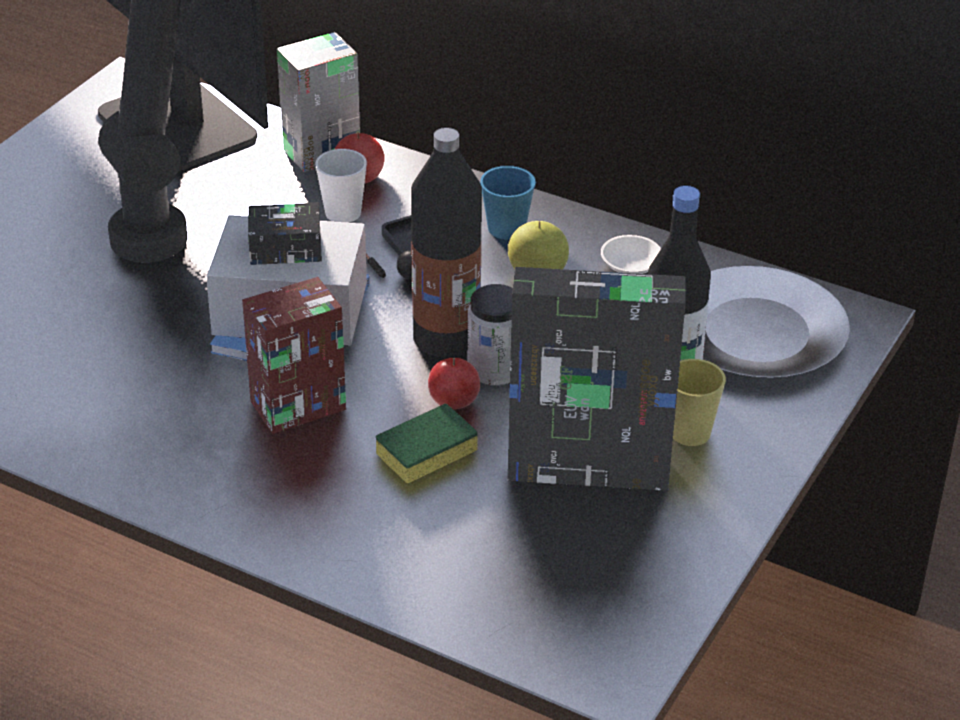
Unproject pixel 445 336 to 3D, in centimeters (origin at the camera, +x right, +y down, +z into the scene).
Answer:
(-4.4, -3.0, 257.0)

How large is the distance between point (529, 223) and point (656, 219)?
2.059 ft

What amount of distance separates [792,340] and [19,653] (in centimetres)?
152.0

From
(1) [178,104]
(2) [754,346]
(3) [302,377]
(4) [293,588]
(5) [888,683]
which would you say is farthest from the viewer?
(5) [888,683]

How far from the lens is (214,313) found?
2.58 metres

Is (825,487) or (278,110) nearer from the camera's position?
(278,110)

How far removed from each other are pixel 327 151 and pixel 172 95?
0.875 ft

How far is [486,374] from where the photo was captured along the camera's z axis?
2531mm

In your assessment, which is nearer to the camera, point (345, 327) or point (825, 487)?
point (345, 327)

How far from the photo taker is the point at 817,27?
2.94 meters

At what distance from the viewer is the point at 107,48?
4970 millimetres

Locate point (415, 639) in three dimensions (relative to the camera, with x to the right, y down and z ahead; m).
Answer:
(-0.071, 0.307, 2.208)

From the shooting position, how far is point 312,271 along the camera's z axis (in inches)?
100.21

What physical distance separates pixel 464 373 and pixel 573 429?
19.3 centimetres

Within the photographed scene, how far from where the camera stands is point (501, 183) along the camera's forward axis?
2.81 meters

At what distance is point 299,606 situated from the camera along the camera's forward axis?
227.4 centimetres

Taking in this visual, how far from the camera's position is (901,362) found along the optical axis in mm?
3201
